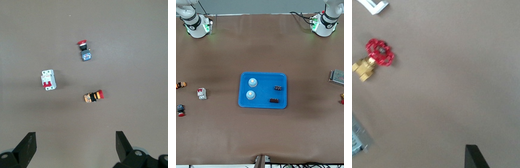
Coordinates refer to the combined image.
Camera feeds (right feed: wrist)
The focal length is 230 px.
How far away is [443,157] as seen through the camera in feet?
1.472

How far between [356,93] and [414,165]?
17.9 centimetres

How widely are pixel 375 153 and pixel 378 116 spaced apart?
0.255 feet

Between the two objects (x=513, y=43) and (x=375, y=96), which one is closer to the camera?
(x=513, y=43)

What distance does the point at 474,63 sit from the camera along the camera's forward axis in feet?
1.306

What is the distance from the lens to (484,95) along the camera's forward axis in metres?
0.413

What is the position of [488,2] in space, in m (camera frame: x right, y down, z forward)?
(0.083, -0.130, 0.370)

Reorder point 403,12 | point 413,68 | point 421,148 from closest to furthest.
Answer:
point 403,12 → point 413,68 → point 421,148

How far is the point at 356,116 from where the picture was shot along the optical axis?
43.0 cm

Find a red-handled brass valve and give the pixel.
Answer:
[375, 59]

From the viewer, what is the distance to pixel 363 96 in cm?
41.9

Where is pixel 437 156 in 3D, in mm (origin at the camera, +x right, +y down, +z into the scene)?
(1, 136, 448)

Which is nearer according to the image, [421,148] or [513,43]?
[513,43]

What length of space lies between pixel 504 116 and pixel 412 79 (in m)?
0.173

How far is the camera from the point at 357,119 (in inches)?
16.99

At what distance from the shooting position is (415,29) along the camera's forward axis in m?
0.384

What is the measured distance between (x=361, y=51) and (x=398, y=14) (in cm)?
9.3

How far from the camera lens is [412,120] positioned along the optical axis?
0.430 metres
